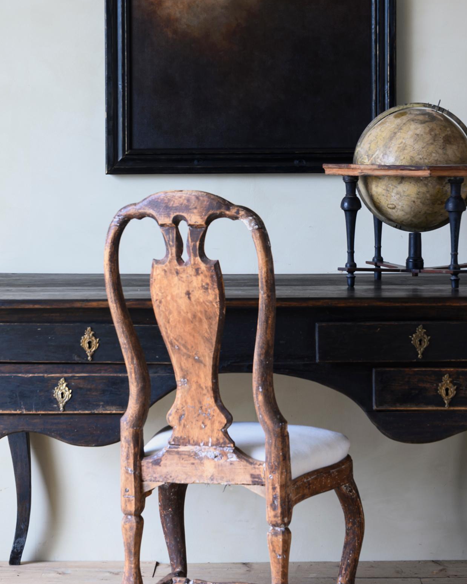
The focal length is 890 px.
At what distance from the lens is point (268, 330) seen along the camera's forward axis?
7.37 ft

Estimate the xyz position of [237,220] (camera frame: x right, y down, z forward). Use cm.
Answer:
(1, -20, 253)

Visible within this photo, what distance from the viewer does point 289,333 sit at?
2.66 m

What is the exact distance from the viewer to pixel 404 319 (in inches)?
104

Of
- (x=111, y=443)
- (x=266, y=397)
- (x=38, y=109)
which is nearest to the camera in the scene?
(x=266, y=397)

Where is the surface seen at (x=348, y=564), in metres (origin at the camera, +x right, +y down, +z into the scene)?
(0.34, 0.80, 2.68)

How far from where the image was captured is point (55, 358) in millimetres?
2671

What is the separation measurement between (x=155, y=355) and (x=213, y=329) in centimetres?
46

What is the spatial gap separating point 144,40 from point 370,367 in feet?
4.68

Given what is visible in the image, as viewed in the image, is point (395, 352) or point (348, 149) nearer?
point (395, 352)

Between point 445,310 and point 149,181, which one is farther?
point 149,181

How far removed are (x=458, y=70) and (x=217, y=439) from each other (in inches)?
65.5

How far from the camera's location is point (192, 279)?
223 cm

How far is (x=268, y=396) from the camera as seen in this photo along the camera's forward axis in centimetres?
228

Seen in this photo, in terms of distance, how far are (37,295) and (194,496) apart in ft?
3.46

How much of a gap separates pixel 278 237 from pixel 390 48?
31.0 inches

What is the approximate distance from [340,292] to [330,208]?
56 centimetres

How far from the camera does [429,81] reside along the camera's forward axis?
3152mm

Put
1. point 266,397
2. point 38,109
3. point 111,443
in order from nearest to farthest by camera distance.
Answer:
point 266,397, point 111,443, point 38,109

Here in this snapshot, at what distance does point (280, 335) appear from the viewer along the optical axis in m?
2.65

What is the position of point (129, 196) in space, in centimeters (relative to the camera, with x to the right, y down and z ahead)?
(-38, -35, 323)

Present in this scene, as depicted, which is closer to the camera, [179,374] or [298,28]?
[179,374]

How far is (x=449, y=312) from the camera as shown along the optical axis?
2622 millimetres
